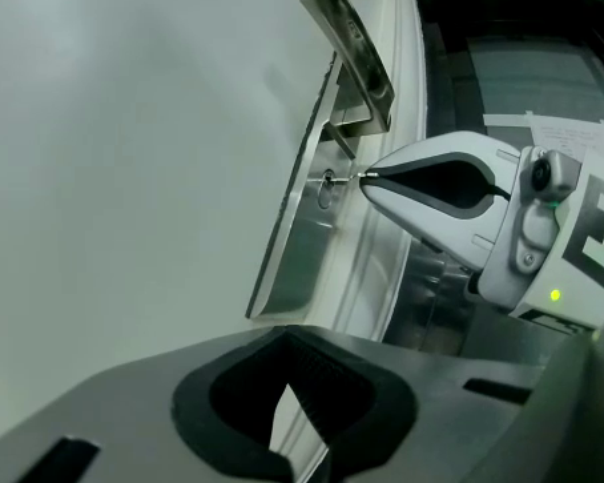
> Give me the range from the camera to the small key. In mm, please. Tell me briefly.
193 mm or so.
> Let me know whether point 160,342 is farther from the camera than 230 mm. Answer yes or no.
No
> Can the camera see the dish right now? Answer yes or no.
No
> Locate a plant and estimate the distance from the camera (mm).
I don't see the plant anywhere in the frame.
